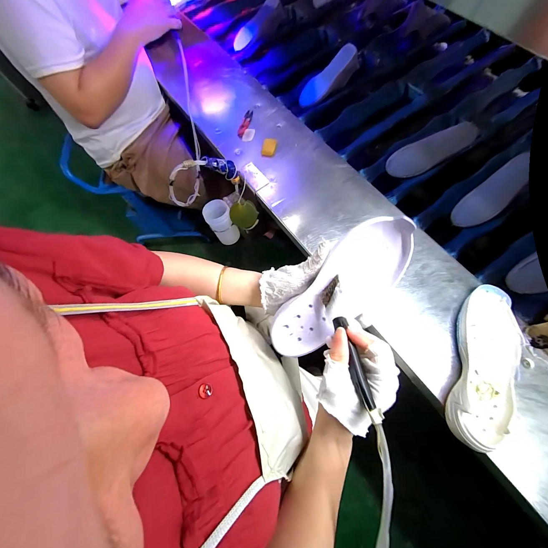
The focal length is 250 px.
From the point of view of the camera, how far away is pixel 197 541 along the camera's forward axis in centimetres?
16.4

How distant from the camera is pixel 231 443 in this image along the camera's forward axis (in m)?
0.213

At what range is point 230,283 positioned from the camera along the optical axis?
0.382 m

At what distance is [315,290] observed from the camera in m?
0.336

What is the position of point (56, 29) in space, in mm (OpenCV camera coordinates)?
(-471, -529, 542)

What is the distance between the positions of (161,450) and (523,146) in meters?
1.026

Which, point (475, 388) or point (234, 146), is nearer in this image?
point (475, 388)

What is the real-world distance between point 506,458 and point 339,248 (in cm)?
46.3

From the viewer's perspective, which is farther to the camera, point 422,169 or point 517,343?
point 422,169

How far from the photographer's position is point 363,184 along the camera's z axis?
2.030 feet

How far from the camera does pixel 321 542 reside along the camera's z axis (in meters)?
0.253

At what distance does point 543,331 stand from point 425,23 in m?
1.038

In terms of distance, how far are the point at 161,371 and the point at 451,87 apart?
43.53 inches

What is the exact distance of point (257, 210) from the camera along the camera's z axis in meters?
0.692

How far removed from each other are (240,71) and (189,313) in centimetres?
89.6

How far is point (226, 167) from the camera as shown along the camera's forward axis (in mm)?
580

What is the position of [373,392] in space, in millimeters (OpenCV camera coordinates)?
(100, 119, 252)

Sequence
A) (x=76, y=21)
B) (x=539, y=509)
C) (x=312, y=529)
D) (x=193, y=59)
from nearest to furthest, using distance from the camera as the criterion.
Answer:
(x=312, y=529) < (x=539, y=509) < (x=76, y=21) < (x=193, y=59)

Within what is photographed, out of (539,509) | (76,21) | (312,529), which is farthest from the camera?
(76,21)

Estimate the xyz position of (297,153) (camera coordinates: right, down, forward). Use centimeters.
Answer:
(6.5, -32.4, 67.4)

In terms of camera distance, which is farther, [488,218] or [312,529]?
[488,218]

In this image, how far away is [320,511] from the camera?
0.256 meters

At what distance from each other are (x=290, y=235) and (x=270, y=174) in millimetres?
184
